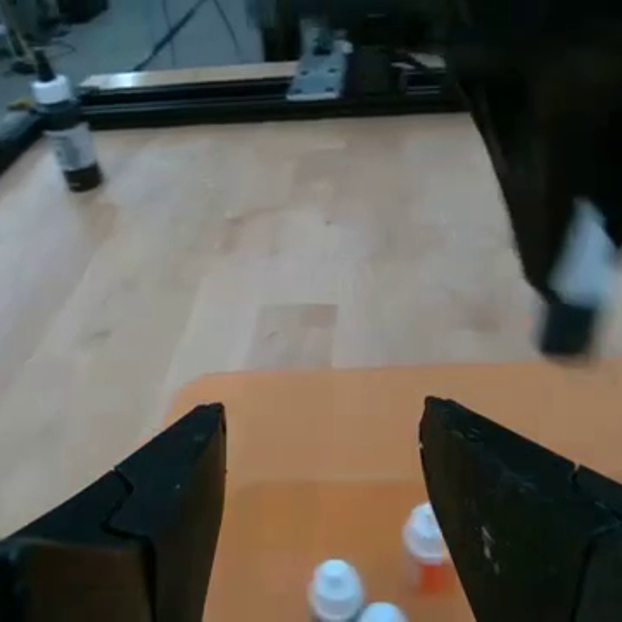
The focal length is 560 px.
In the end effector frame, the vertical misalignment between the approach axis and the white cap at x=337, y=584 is nine centimetres down.
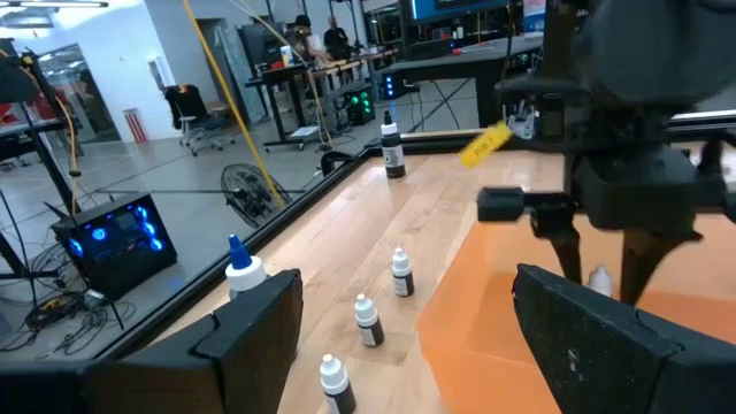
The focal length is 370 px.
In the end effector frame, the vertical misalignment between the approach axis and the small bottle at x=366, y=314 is twelve centimetres down.
